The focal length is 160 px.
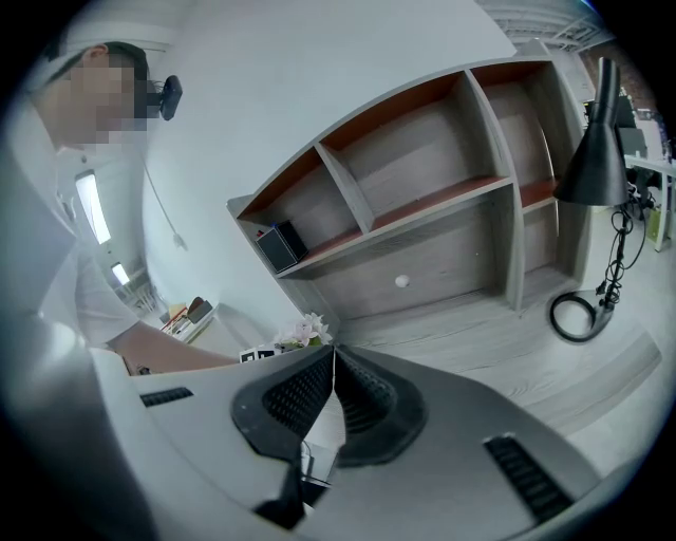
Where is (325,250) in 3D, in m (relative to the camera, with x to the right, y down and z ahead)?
(-0.030, -0.043, 0.384)

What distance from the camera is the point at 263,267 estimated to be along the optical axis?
74.9cm

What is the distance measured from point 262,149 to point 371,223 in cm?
46.4

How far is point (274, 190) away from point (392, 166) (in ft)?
1.046

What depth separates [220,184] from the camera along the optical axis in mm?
578

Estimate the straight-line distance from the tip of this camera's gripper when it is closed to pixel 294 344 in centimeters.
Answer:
40.5

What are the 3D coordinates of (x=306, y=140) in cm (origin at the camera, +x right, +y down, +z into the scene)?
(-9.3, -38.3, 39.5)

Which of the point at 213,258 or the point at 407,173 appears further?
the point at 213,258

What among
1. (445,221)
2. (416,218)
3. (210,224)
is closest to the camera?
(416,218)

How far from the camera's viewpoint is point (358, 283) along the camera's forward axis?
570 millimetres

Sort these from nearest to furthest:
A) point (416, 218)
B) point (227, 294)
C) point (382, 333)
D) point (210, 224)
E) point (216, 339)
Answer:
point (416, 218)
point (382, 333)
point (210, 224)
point (216, 339)
point (227, 294)

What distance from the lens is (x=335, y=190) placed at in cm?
42.5

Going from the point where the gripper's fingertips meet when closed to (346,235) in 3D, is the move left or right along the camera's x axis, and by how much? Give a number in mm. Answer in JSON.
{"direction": "right", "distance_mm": 31}

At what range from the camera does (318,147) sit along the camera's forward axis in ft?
0.859

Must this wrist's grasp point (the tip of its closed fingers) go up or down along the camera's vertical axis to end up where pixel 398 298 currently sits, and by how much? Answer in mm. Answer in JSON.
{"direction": "down", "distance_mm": 54}

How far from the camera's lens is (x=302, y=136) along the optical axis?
39.3 centimetres

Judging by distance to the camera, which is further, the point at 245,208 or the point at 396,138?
the point at 245,208

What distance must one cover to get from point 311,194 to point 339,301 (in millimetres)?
410

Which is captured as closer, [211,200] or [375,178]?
[375,178]

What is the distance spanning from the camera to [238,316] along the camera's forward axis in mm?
1187

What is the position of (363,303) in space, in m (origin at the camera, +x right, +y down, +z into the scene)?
(0.100, 0.136, 0.609)

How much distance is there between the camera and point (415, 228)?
0.418 m

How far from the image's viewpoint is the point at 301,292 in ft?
1.811

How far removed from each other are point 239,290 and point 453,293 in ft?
3.781

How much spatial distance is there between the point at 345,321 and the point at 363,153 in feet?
2.019

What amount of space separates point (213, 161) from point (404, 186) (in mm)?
787

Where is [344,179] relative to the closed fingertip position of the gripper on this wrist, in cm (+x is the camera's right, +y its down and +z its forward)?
(2.1, -24.2, 20.4)
